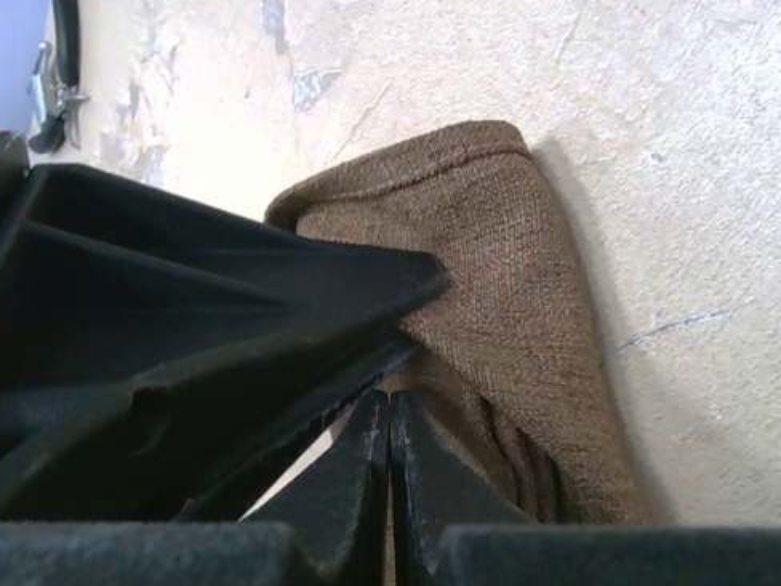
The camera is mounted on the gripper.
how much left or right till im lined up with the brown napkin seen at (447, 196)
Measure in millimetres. Right: 12 mm
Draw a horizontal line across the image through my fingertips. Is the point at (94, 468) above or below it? Below
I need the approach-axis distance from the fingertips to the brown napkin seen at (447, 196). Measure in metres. 0.033 m
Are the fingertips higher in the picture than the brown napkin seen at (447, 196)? No
